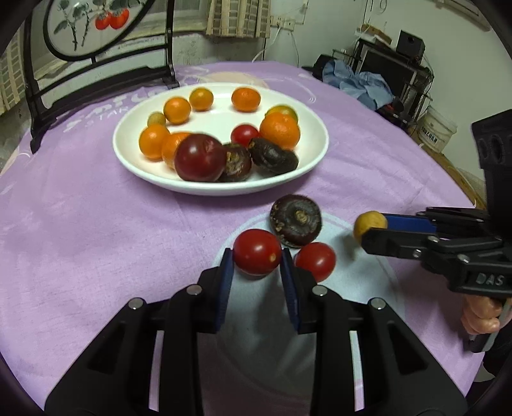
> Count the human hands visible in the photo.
One
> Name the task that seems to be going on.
Moving small tomatoes with grippers
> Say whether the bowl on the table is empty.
No, it isn't
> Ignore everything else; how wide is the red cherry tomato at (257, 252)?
29 millimeters
